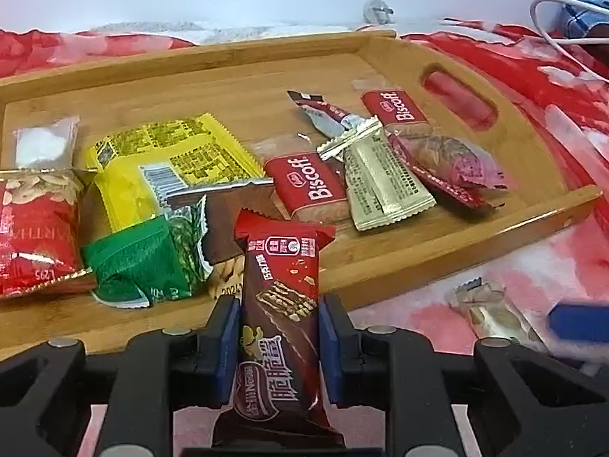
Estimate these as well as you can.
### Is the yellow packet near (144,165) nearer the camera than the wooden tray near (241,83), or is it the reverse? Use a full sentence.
In this photo, of the yellow packet near (144,165) and the wooden tray near (241,83), the one closer to the camera is the yellow packet.

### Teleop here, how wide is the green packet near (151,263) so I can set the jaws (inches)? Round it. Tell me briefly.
For the green packet near (151,263), the width is 2 inches.

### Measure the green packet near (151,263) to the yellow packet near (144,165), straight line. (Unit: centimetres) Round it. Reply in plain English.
Straight-line distance, the green packet near (151,263) to the yellow packet near (144,165): 8 centimetres.

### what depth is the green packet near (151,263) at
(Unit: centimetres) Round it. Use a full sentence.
The green packet near (151,263) is at a depth of 21 centimetres.

